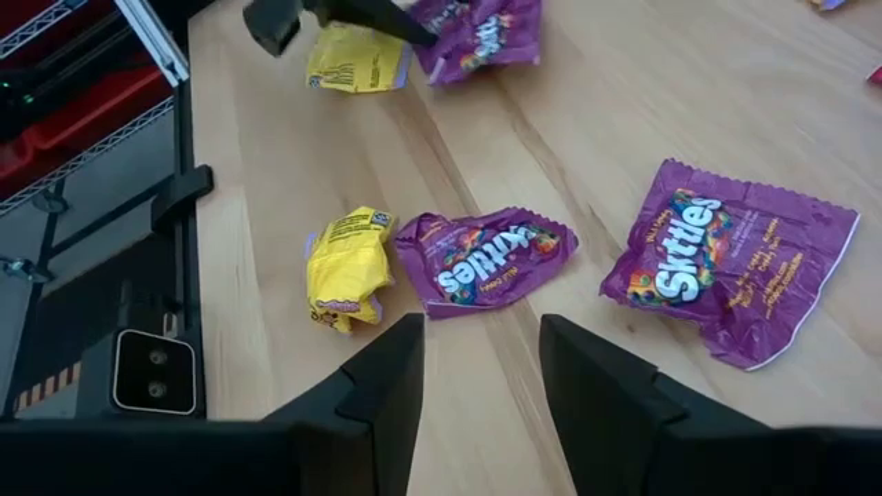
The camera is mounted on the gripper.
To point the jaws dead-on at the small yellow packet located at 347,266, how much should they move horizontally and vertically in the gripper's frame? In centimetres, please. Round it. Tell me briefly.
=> Go 6cm left and 3cm down.
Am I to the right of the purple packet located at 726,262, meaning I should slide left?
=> no
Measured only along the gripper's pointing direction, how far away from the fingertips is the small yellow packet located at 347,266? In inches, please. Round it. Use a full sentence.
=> Only counting the approach direction, the small yellow packet located at 347,266 is forward of the fingertip plane by 4in.
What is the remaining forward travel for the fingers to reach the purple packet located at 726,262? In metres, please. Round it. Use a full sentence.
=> Along the tool axis, the purple packet located at 726,262 sits beyond the tool tip by 0.06m.
